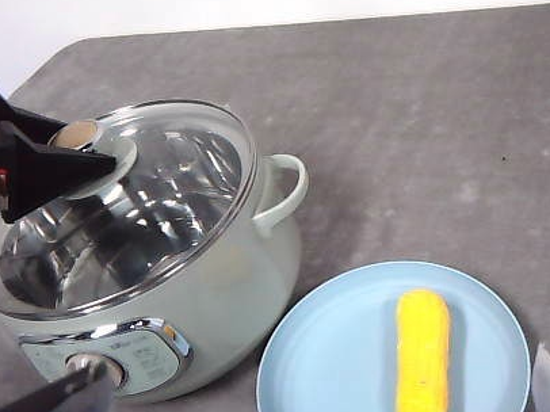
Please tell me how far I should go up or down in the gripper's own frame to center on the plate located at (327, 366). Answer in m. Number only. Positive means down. 0.178
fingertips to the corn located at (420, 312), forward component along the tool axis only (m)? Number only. 0.288
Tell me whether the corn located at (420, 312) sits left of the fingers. no
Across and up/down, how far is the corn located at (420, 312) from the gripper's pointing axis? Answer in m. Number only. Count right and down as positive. (0.069, 0.126)
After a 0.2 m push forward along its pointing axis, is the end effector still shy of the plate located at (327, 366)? yes
